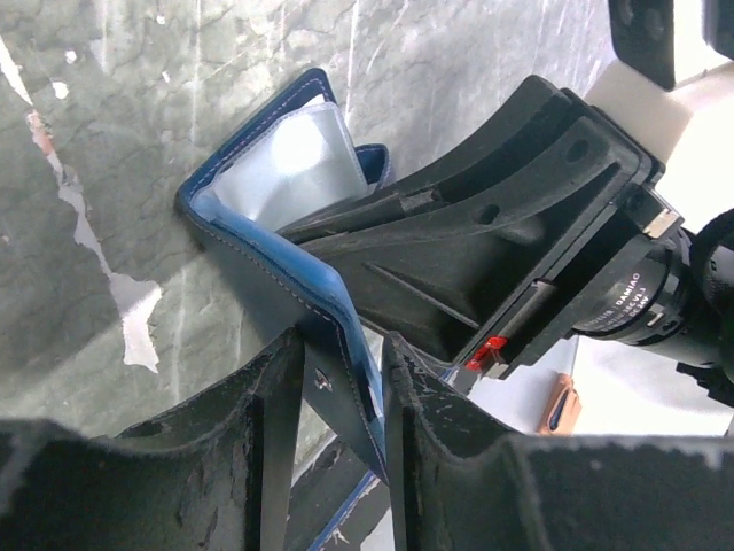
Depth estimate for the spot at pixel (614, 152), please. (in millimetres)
145 mm
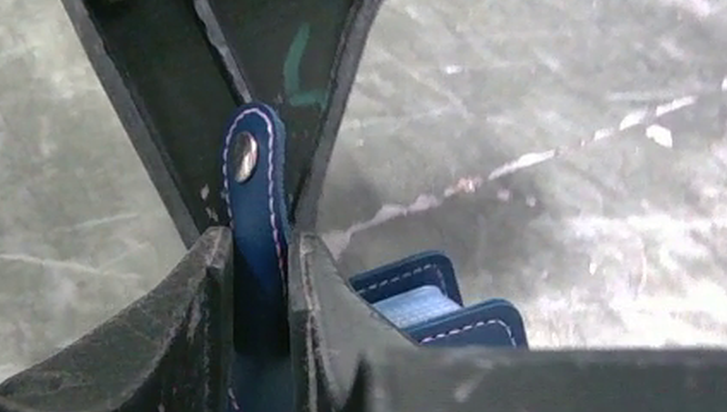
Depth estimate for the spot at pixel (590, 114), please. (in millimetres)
270 mm
